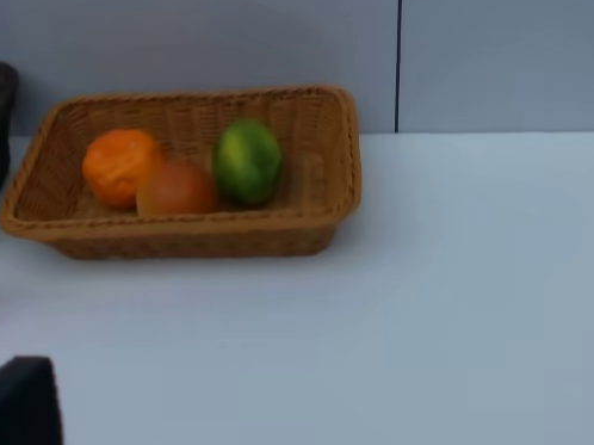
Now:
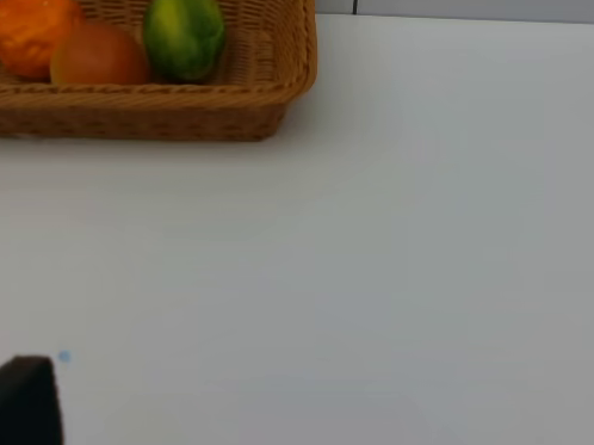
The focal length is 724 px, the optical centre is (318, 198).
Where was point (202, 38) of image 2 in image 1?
[262, 167]
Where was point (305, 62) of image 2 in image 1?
[351, 186]
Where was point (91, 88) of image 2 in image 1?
[170, 218]
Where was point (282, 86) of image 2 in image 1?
[331, 209]
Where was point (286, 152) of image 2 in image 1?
[338, 263]
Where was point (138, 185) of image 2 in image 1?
[210, 298]
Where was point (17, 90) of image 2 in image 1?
[110, 222]
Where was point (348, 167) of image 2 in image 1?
[394, 275]
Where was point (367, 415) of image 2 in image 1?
out of view
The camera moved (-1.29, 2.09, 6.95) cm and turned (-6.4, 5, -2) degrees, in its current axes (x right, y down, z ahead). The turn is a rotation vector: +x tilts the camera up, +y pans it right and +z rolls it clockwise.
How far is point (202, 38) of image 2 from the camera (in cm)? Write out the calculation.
Same point in image 1: (262, 167)
Lens distortion: small
With the camera's turn undone = (262, 167) rotated by (6.4, -5, 2) degrees = (199, 81)
Shift in y = 81 − 38 = 43 px
Pixels from centre = 81 − 198 = -117 px
Depth = (focal length × move down − pixels from centre × move ahead) ÷ shift = (724 × 2.09 − (-117) × 6.95) ÷ 43 = (1513.16 − (-813.15)) ÷ 43 = 2326.31 ÷ 43 = 54.1 cm
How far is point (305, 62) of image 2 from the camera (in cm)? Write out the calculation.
Same point in image 1: (351, 186)
Lens distortion: small
With the camera's turn undone = (351, 186) rotated by (6.4, -5, 2) degrees = (290, 105)
Shift in y = 105 − 62 = 43 px
Pixels from centre = 105 − 198 = -93 px
Depth = (focal length × move down − pixels from centre × move ahead) ÷ shift = (724 × 2.09 − (-93) × 6.95) ÷ 43 = (1513.16 − (-646.35)) ÷ 43 = 2159.51 ÷ 43 = 50.2 cm
